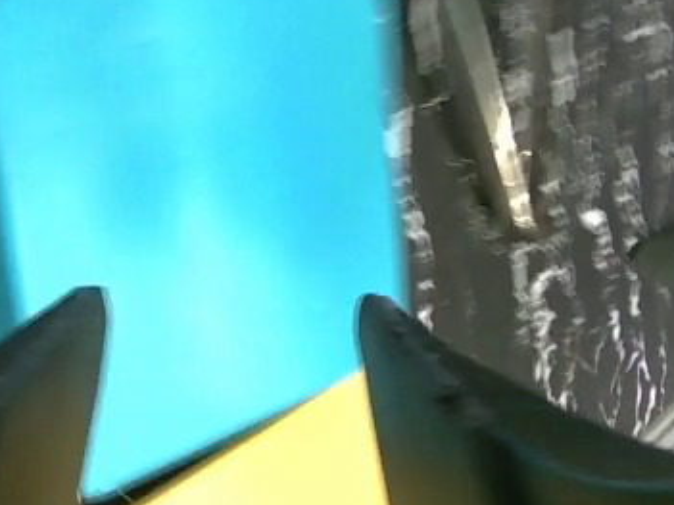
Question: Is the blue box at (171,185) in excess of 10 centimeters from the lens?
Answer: yes

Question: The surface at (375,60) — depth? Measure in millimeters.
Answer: About 326 millimeters from the camera.

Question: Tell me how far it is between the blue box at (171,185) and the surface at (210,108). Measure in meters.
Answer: I get 0.032 meters.

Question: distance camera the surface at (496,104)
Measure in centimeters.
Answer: Roughly 50.0 centimeters from the viewpoint.

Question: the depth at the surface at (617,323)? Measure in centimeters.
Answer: About 66.8 centimeters from the camera.

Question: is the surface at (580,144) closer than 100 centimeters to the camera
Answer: yes

